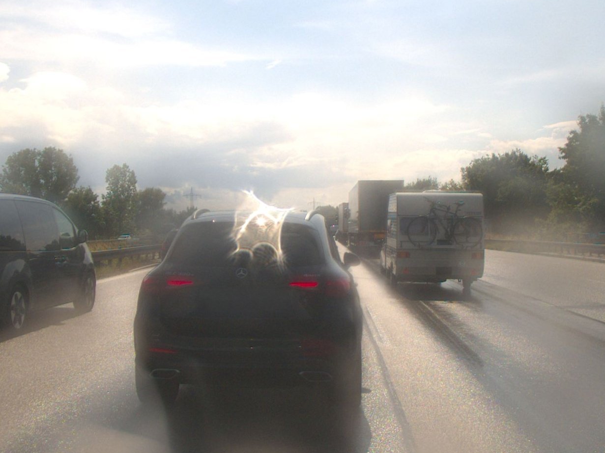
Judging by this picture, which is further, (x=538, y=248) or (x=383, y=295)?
(x=538, y=248)

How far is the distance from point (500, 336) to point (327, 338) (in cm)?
624

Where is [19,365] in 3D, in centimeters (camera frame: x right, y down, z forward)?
(-309, 146, 864)

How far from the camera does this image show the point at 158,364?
231 inches

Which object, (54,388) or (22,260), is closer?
(54,388)

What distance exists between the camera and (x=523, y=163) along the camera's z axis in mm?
74189

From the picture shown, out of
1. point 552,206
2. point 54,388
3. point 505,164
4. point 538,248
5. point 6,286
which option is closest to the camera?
point 54,388

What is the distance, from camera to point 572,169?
50115 mm

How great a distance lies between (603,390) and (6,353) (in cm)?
667

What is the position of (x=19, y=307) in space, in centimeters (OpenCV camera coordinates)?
(-402, 111, 1121)

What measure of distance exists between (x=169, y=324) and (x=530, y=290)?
614 inches

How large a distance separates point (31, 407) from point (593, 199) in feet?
174

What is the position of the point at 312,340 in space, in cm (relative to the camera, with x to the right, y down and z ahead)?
(7, 80, 584)

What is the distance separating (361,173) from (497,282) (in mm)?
21658

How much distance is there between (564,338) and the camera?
36.7ft

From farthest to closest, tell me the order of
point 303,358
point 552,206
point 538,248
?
point 552,206 > point 538,248 > point 303,358

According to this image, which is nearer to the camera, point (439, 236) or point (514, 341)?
point (514, 341)

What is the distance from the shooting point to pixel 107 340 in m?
10.7

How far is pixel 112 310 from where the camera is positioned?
48.3 ft

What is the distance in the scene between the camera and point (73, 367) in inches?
341

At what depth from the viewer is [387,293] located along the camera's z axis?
61.7ft

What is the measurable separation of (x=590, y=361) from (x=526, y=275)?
681 inches

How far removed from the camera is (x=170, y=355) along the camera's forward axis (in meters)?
5.83
